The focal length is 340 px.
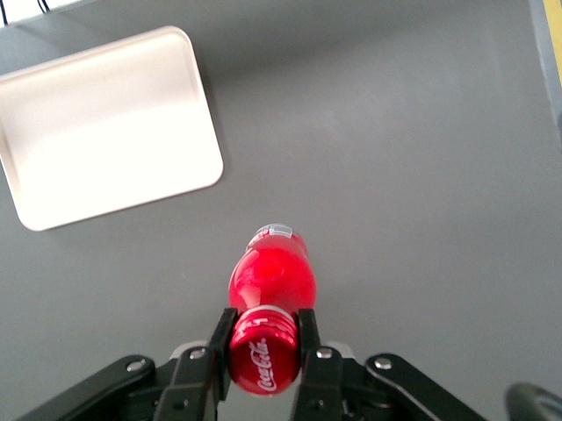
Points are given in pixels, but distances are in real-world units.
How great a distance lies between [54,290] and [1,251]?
120 mm

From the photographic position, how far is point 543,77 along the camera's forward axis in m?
0.533

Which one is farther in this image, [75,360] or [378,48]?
[75,360]

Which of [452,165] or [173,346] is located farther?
[173,346]

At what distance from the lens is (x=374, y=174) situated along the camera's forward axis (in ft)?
1.830

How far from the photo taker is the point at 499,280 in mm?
559

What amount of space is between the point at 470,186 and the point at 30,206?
29.79 inches

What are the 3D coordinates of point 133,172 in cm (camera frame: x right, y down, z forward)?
(-25.9, -6.6, 57.9)

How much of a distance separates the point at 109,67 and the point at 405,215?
0.555 meters

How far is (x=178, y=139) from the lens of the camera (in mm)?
570

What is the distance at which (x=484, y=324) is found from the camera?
566 mm

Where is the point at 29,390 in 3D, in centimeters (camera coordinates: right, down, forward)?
(-47.1, 33.2, 61.9)

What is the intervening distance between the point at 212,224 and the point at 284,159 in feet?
0.544

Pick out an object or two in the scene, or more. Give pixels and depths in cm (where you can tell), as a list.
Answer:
- tray (106, 127): 57.5 cm
- coke bottle (268, 302)

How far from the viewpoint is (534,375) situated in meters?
0.568

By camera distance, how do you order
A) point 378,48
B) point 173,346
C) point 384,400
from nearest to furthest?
point 384,400, point 378,48, point 173,346

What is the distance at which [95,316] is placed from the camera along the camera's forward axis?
1.974 feet

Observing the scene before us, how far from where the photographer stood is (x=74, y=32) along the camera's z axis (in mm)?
567
